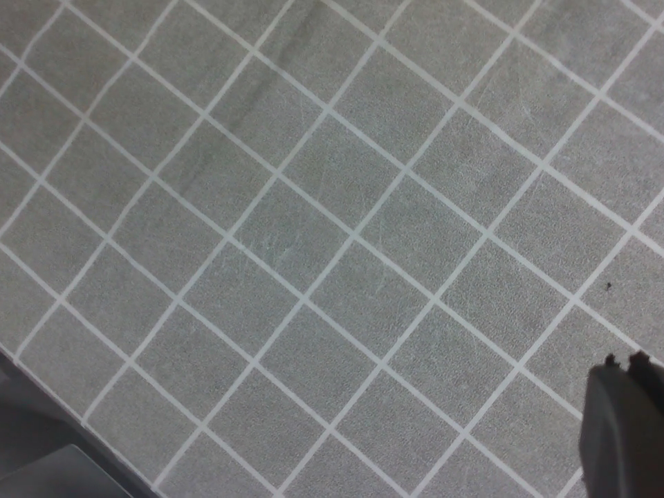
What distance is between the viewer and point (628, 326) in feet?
0.878

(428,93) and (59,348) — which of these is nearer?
(428,93)

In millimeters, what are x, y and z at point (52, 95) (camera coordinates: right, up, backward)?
(-143, 79, -337)

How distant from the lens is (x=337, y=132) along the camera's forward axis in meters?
0.302

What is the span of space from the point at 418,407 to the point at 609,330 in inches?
3.61

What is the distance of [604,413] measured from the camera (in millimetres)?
90

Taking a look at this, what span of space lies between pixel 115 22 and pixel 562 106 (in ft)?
0.742

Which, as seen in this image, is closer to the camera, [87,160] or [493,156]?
[493,156]

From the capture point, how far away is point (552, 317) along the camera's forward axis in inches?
10.80

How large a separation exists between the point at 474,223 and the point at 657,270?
0.082 meters

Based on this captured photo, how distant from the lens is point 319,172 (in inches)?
11.90

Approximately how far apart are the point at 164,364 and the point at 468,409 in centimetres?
14.8

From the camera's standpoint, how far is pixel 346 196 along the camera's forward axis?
0.299 metres

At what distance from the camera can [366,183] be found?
0.974 ft

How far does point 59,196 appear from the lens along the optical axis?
0.332 m

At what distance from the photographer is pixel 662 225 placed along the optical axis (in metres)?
0.268

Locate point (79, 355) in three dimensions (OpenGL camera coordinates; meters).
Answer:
(-0.125, -0.053, -0.323)

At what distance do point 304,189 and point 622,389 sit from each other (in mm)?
222

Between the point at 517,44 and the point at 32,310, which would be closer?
the point at 517,44

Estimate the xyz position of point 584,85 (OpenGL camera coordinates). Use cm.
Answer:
(11.4, 7.4, -27.9)

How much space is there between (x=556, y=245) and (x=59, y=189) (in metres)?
0.247
